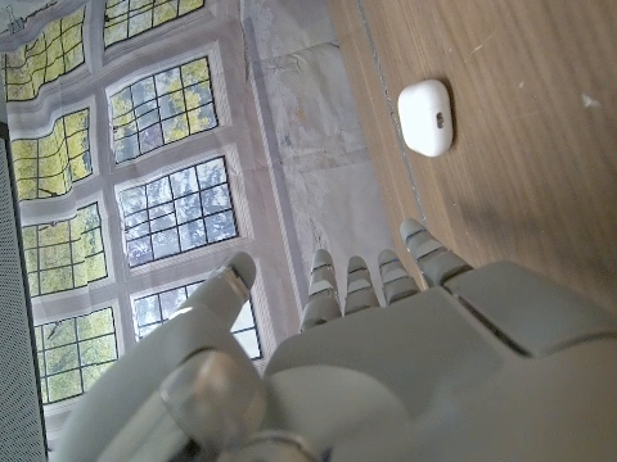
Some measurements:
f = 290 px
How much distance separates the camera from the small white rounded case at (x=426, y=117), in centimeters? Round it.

Looks like 18 centimeters.

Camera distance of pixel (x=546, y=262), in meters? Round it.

Pixel (x=546, y=262) sits about 0.12 meters away.

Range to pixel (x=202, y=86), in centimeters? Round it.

Approximately 66 centimeters.

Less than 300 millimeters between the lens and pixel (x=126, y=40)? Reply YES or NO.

NO

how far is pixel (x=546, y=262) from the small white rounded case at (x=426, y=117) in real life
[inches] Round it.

Roughly 4 inches.

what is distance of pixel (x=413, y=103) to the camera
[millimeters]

I'd say 191 millimeters.

